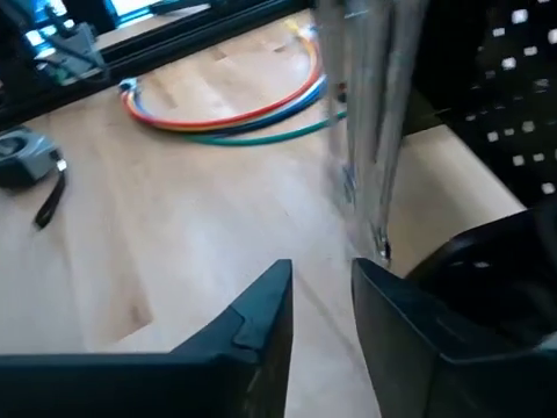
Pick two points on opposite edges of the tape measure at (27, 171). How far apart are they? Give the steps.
Real size ≈ 5.7 cm
Endpoints: (10, 189), (54, 143)
Apparent size = √((54 - 10)² + (189 - 143)²) = 64 px
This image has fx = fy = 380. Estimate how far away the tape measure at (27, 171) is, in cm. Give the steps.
Depth = focal length × real size / apparent size = 380 × 5.7 / 64 = 33.8 cm
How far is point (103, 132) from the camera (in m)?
0.389
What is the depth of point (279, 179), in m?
0.298
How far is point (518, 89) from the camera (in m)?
0.194
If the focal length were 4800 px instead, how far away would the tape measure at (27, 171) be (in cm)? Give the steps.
Depth = focal length × real size / apparent size = 4800 × 5.7 / 64 = 427.5 cm
